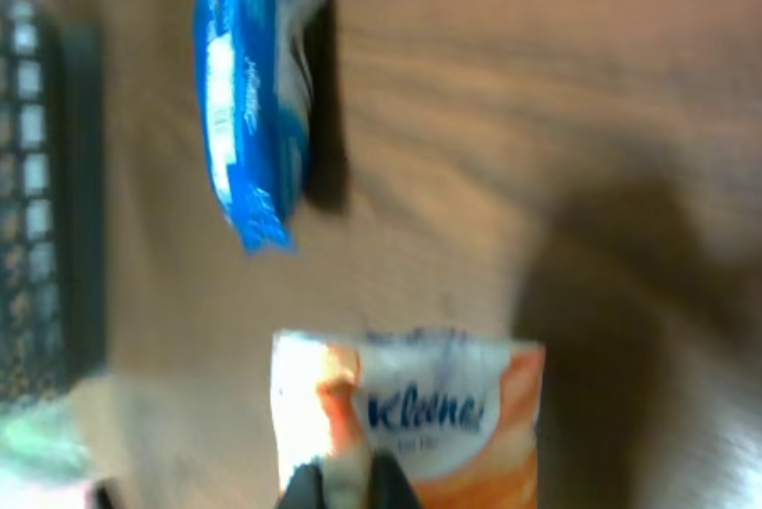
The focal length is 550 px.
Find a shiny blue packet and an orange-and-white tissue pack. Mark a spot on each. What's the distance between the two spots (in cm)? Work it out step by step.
Shiny blue packet: at (255, 85), depth: about 16.6 cm
Orange-and-white tissue pack: at (424, 394), depth: about 9.6 cm
Offset in the image plane: about 9.1 cm
Depth offset = 16.6 - 9.6 = 7.0 cm
Straight-line distance = sqrt(offset in the image plane^2 + depth offset^2) = sqrt(9.1^2 + 7.0^2) = 11.5 cm
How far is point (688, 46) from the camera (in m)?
0.093
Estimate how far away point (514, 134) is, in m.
0.124
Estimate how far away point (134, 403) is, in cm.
46.0
